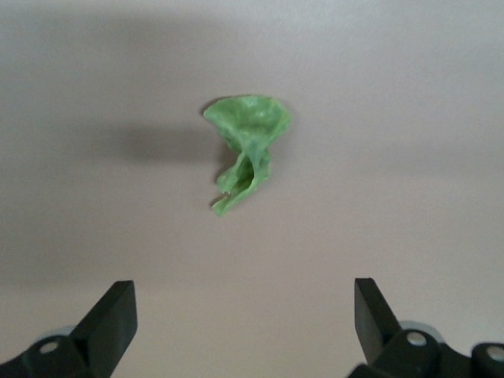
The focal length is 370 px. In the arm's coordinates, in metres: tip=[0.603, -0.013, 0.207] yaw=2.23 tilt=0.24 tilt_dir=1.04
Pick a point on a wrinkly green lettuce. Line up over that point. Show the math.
Wrinkly green lettuce: pixel (250, 122)
Where the gripper would land: (237, 144)
Error right in the picture ≈ 0.013 m
Error up in the picture ≈ 0.019 m
Picture right, in the arm's axes = (cos(yaw), sin(yaw)) = (cos(2.23), sin(2.23)) = (-0.612, 0.790)
Picture up, in the arm's axes = (-sin(yaw), cos(yaw)) = (-0.790, -0.612)
Move = error right × picture right + error up × picture up = 0.013 × (-0.612, 0.790) + 0.019 × (-0.790, -0.612) = (-0.023, -0.001) m
Target = tip + move = (0.603, -0.013) + (-0.023, -0.001) = (0.580, -0.014) m
Length of the move = √((-0.023)² + (-0.001)²) = 0.023 m
Already lined up (within 0.02 m)? 0.023 ≥ 0.02, so no
